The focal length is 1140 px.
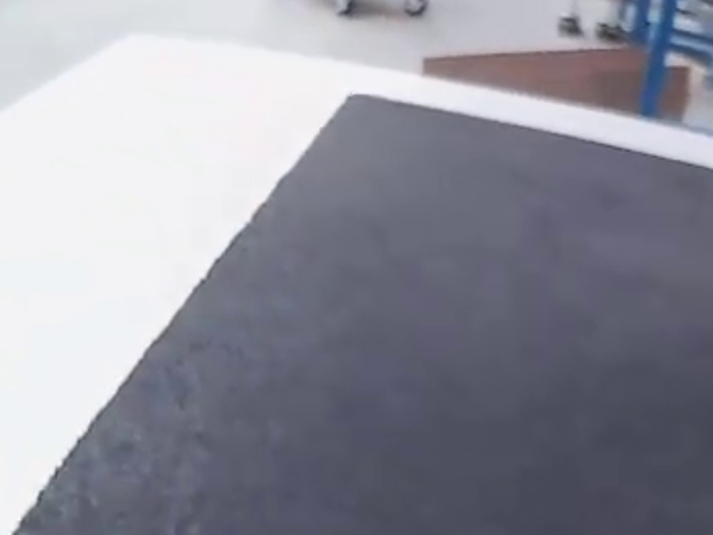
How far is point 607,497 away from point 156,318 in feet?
0.821

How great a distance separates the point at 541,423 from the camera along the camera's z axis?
514mm

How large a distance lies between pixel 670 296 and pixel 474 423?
0.216 metres

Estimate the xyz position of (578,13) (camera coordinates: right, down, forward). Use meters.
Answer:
(1.129, -1.337, 5.640)

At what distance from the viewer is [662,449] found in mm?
506

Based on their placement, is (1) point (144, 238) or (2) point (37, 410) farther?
(1) point (144, 238)

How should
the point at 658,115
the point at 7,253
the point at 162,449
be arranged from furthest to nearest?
the point at 658,115 > the point at 7,253 > the point at 162,449

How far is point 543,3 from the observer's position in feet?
19.103

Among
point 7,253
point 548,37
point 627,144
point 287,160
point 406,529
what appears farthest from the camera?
point 548,37

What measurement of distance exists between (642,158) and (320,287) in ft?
1.345

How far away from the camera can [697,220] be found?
0.796 m

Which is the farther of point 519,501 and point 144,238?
point 144,238

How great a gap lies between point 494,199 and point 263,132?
0.203m

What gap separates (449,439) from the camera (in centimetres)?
49.1

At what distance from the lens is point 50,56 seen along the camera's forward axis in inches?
148.58

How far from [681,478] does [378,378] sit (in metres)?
0.149

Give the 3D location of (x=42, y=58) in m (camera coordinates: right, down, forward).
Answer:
(-1.104, -0.747, 3.729)

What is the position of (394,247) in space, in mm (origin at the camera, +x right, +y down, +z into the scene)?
(22, -12, 676)

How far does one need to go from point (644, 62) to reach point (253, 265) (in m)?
2.882

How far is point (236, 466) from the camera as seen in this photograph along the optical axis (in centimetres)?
45.3

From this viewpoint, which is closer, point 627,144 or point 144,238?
point 144,238

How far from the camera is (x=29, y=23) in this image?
13.689ft

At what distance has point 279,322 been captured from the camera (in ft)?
1.879
